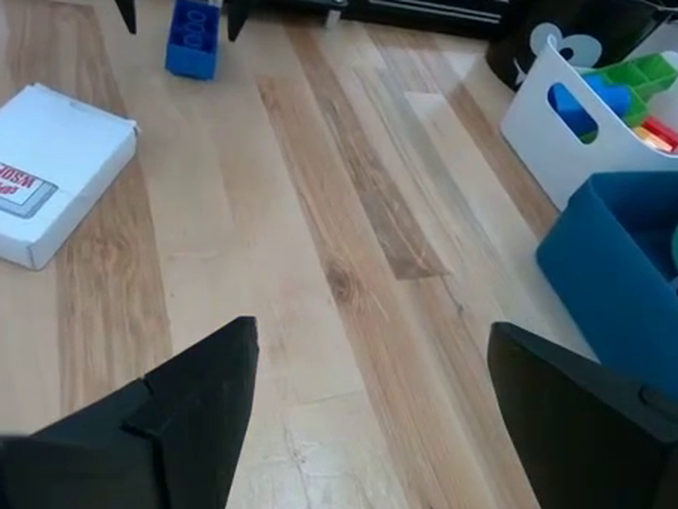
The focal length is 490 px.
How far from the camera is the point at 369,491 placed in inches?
8.37

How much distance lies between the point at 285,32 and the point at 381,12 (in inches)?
4.46

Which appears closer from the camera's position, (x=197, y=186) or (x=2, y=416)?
(x=2, y=416)

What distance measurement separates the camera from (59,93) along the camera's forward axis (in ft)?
0.872

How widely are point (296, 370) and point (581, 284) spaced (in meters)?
0.192

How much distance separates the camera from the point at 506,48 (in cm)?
48.7

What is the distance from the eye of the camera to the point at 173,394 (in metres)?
0.069

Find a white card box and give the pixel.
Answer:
[18,173]

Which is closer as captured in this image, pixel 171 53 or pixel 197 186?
pixel 197 186

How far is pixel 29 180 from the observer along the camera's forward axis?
22.6cm

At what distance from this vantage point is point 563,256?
321 millimetres

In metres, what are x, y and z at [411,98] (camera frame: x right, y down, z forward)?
(0.062, -0.134, 0.422)

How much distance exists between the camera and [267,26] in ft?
1.360

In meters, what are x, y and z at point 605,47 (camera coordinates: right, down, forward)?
(0.238, -0.185, 0.440)

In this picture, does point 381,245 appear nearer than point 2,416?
No

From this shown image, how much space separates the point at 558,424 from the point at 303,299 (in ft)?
0.621

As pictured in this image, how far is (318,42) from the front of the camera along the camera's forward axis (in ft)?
1.394

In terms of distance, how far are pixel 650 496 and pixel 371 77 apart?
0.402 meters
